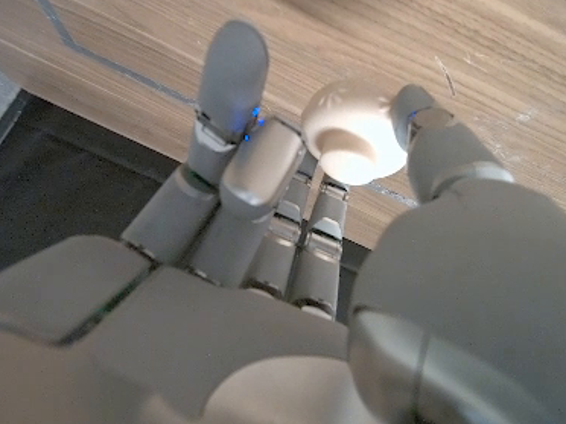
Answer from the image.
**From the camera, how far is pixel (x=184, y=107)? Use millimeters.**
429 millimeters

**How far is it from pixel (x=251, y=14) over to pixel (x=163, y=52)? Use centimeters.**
13.1 centimeters

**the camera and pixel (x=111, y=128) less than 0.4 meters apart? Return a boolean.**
false

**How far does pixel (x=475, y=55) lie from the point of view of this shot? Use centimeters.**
20.7 centimeters

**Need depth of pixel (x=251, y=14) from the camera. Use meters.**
0.250 meters

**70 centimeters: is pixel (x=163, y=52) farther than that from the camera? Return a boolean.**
false

